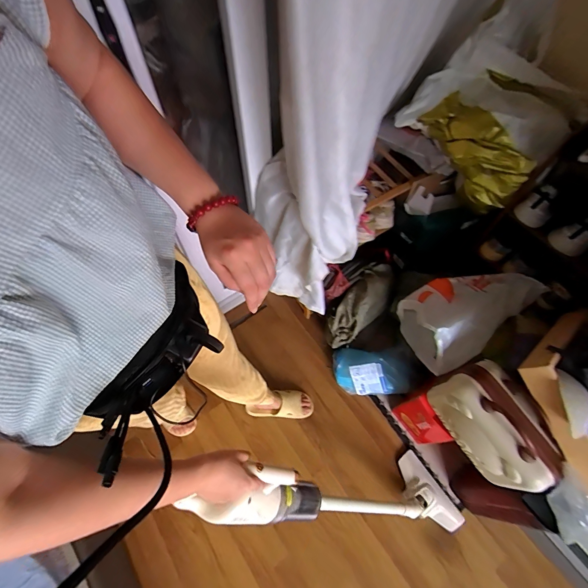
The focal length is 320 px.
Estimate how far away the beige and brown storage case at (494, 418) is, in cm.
85.8
